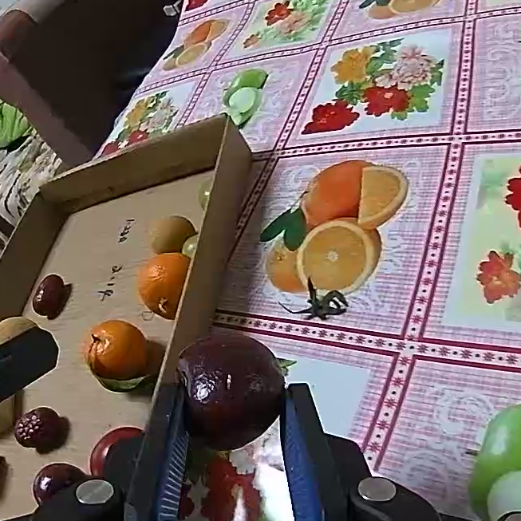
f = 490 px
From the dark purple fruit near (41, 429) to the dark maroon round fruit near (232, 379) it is 0.187 m.
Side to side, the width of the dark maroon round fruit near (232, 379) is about 0.024 m.
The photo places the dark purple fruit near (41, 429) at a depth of 0.254 m.
